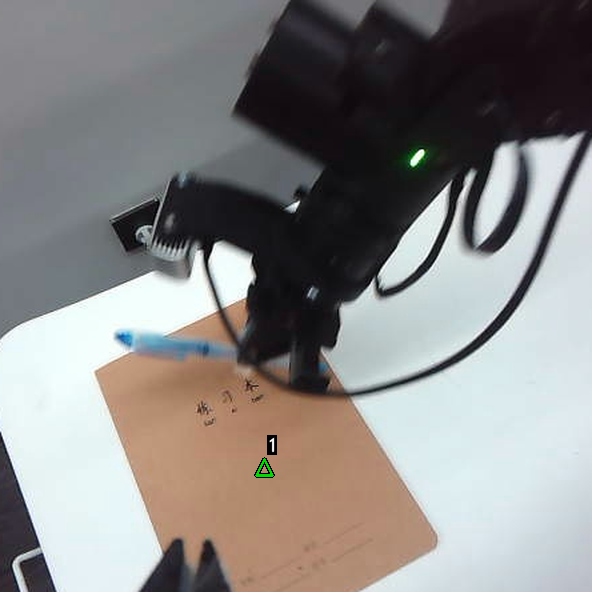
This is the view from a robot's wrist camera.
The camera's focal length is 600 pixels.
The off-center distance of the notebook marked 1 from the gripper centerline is 0.7 inches to the right.
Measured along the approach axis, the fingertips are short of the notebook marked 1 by 11.2 inches.
